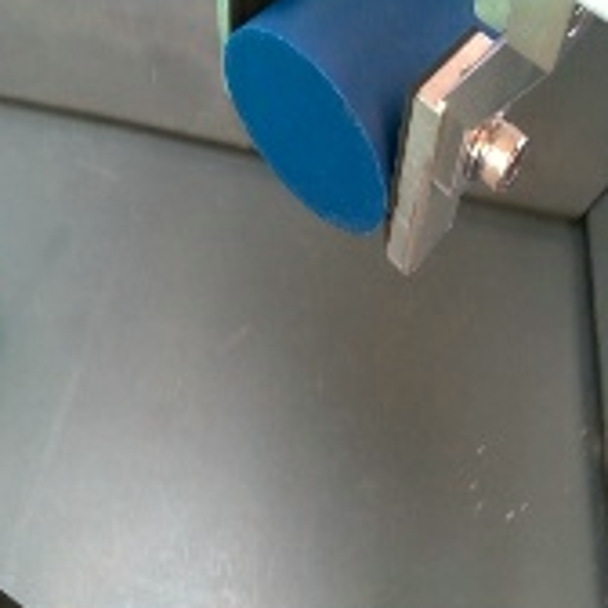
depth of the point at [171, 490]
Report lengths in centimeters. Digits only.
25.3
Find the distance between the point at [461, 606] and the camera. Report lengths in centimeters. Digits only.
23.5
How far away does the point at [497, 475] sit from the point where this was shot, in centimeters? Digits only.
25.8
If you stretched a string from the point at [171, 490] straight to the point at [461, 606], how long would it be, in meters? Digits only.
0.127
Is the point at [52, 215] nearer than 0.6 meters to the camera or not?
Yes.
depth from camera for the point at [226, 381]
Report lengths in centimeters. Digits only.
27.6
